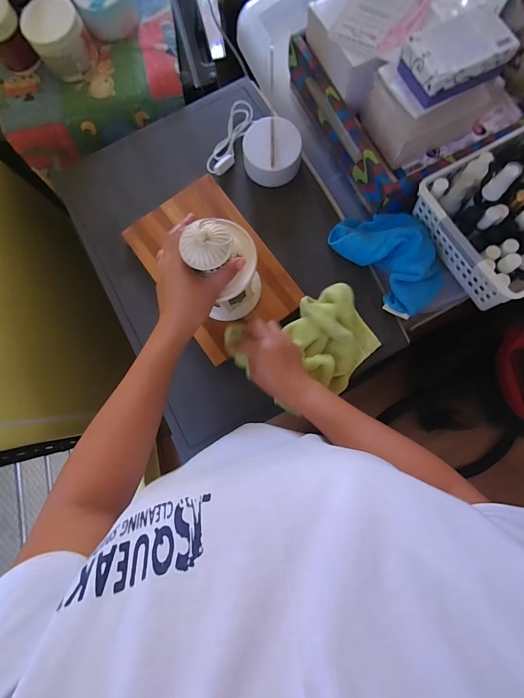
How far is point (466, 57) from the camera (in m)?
0.38
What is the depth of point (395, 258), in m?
0.47
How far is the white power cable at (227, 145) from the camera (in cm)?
55.4
